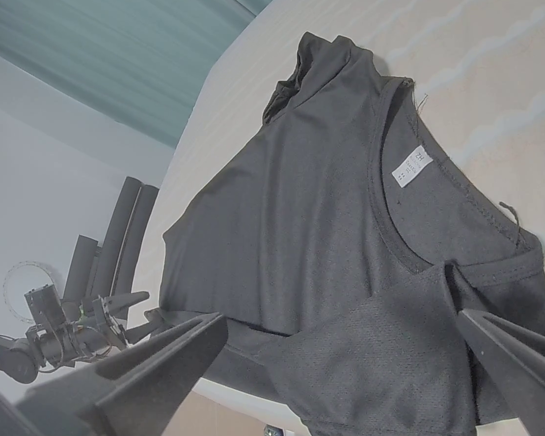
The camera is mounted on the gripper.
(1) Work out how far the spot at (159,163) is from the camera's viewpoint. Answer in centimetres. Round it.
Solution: The distance between the lens and the spot at (159,163) is 248 cm.
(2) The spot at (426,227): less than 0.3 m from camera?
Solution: Yes
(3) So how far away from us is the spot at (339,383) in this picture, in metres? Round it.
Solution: From the viewpoint of this photo, the spot at (339,383) is 0.15 m away.
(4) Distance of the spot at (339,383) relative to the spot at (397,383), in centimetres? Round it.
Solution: The Euclidean distance from the spot at (397,383) to the spot at (339,383) measures 4 cm.
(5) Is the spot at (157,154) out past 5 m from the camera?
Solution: No
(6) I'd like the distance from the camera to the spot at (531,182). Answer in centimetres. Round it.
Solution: The spot at (531,182) is at a depth of 10 cm.
